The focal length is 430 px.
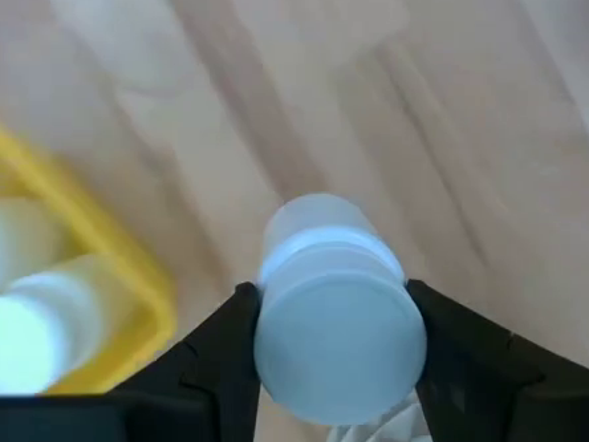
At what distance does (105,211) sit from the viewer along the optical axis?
8.02 inches

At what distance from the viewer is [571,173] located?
0.200 m

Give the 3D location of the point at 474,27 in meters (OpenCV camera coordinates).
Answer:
(0.081, -0.087, 0.194)

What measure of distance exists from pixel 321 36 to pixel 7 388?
0.601ft

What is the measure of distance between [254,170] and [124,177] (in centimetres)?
6.2

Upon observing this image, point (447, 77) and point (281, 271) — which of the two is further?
point (447, 77)

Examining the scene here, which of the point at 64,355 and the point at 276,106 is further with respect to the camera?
the point at 276,106

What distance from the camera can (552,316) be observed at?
0.207 m

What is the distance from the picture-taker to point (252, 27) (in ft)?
0.639

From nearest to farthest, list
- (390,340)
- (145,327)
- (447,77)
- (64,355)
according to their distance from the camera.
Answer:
(390,340) < (64,355) < (145,327) < (447,77)

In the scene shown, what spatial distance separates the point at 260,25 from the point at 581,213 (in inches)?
6.79

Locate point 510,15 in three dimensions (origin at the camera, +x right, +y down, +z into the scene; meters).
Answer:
(0.097, -0.092, 0.193)

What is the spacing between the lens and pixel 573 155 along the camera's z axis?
19.9 centimetres

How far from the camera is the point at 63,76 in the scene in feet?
0.649

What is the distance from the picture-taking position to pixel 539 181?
0.200m

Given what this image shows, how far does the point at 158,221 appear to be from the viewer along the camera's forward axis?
204 millimetres

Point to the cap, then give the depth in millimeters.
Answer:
(264, 327), 87 millimeters

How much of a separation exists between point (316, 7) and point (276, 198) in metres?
0.088
